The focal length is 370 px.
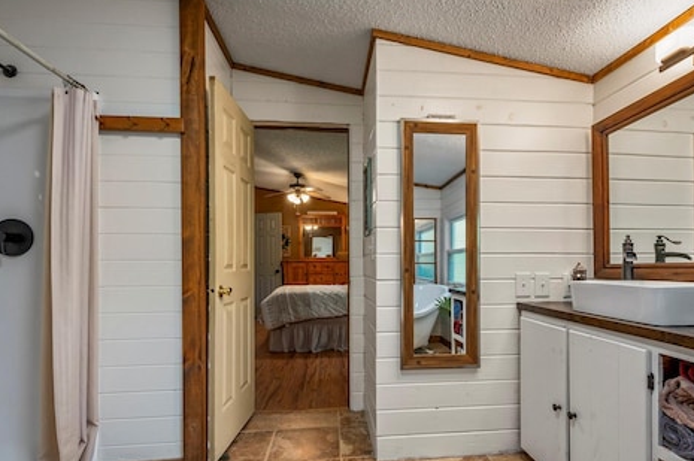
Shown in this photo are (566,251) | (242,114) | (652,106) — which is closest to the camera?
(652,106)

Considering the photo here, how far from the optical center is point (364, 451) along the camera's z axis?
6.57 feet

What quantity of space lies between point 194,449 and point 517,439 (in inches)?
67.4

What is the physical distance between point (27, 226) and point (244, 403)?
1518mm

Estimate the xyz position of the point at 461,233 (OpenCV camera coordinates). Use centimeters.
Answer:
(64, 2, 201)

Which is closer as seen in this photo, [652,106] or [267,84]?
[652,106]

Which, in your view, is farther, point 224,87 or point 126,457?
point 224,87

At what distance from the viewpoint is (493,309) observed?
1.99 m

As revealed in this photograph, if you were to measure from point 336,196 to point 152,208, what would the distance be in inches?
206

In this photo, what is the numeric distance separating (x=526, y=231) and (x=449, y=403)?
1039 mm

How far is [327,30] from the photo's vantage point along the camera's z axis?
2131mm

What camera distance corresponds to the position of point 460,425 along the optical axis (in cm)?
192

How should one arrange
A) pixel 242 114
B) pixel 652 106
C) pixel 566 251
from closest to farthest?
pixel 652 106, pixel 566 251, pixel 242 114

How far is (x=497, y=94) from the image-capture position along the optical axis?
6.80 ft

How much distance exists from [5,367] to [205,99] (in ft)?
5.30

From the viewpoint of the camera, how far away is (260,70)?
2.71m

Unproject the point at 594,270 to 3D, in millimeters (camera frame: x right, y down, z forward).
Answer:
(1395, 231, 1988)

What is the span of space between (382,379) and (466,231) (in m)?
0.92

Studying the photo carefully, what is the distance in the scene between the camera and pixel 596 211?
78.7 inches

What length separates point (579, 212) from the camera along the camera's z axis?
204 cm

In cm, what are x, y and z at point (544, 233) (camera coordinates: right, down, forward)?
(111, 2, 203)

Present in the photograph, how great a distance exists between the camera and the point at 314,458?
1.95m
